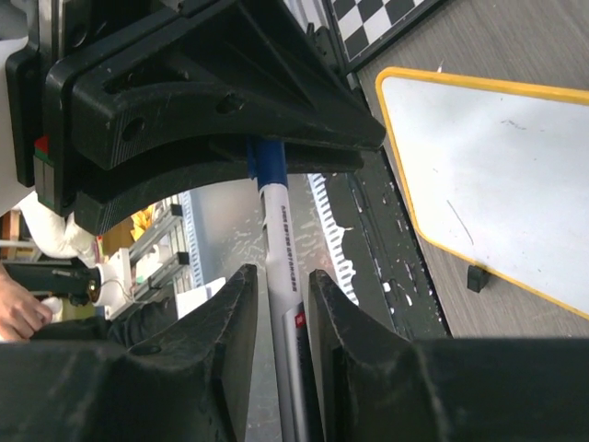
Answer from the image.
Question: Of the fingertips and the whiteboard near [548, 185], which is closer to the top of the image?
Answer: the whiteboard near [548, 185]

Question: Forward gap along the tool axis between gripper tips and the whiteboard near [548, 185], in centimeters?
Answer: ~10.6 cm

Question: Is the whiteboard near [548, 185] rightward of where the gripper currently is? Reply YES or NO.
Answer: YES

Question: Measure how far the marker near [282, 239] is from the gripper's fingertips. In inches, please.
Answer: ~1.0 in

